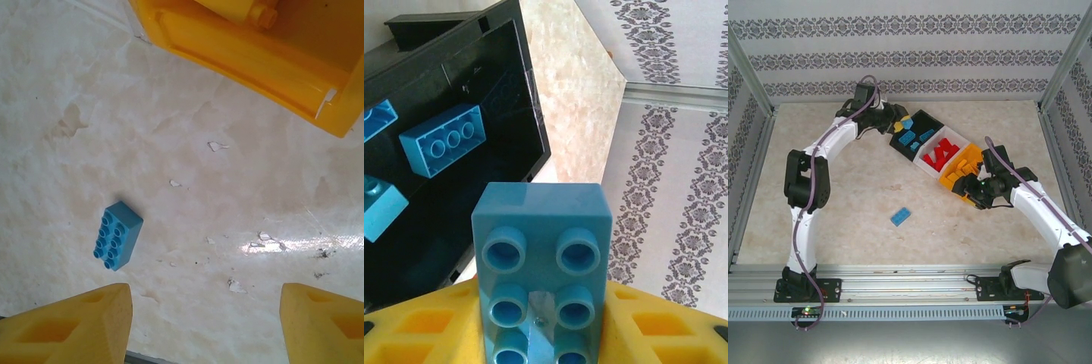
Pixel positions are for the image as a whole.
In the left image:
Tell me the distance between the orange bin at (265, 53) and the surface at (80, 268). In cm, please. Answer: About 34.0 centimeters apart.
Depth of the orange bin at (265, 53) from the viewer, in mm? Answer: Maybe 129 millimeters.
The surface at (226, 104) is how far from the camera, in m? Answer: I'd say 0.194 meters.
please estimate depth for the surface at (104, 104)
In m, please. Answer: Depth: 0.263 meters.
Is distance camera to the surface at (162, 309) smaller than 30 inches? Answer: Yes.
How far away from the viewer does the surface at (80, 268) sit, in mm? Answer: The camera is 379 millimeters from the surface at (80, 268).
